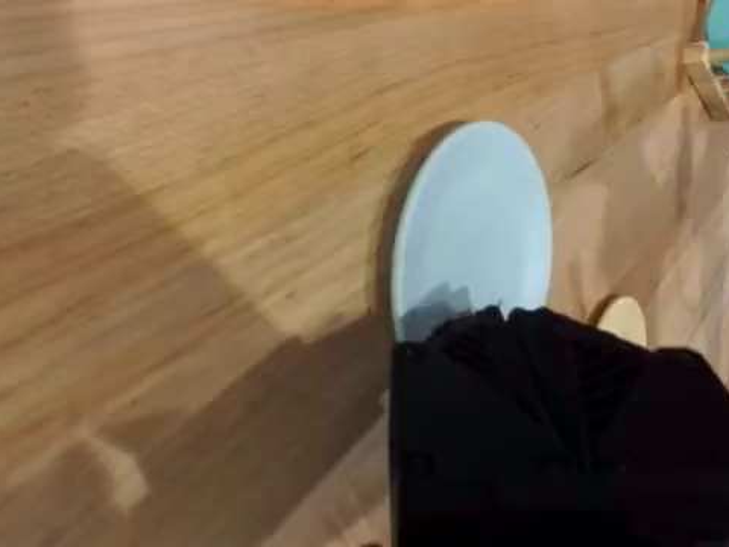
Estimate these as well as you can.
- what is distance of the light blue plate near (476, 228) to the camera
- 0.219 m
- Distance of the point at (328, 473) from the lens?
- 0.178 m
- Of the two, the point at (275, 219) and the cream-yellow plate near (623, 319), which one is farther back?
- the cream-yellow plate near (623, 319)
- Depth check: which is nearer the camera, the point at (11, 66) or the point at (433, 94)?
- the point at (11, 66)
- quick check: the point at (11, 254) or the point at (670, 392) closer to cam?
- the point at (11, 254)
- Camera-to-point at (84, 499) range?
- 0.122 m
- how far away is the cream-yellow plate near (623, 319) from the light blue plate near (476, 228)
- 0.191 m
